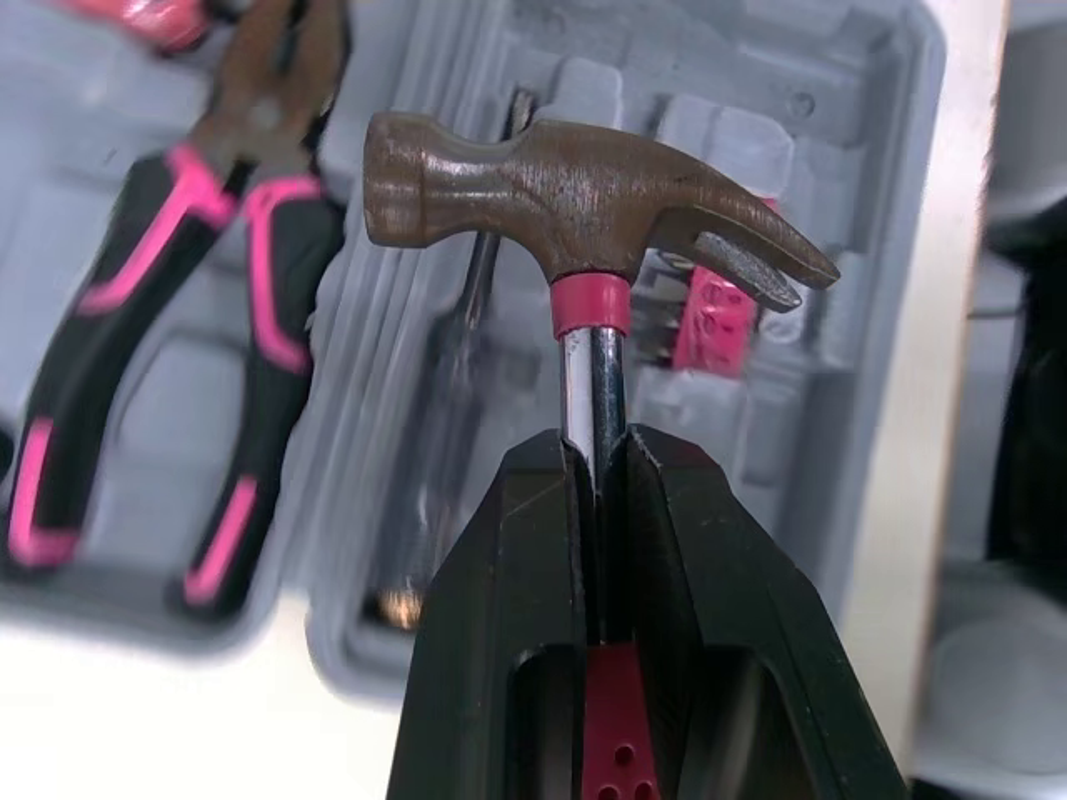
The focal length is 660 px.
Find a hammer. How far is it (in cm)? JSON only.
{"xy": [587, 195], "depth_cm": 10.1}
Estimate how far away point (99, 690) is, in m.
0.149
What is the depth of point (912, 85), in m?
0.173
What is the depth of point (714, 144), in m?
0.164
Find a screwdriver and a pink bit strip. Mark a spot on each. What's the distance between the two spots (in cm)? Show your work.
Screwdriver: pixel (442, 425), depth: about 15.5 cm
Pink bit strip: pixel (197, 195), depth: about 14.8 cm
Difference across the image: about 7.6 cm
Depth difference = 15.5 - 14.8 = 0.7 cm
Total distance = sqrt(difference across the image^2 + depth difference^2) = sqrt(7.6^2 + 0.7^2) = 7.6 cm
